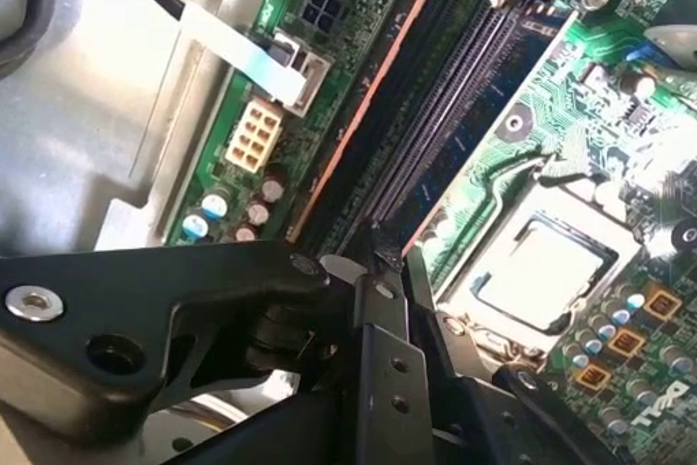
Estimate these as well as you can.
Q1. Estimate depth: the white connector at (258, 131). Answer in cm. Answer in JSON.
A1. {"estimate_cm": 15.7}

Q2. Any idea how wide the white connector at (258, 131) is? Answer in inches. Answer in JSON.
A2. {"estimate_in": 0.5}

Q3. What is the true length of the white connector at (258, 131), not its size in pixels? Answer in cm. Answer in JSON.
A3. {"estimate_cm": 2.1}

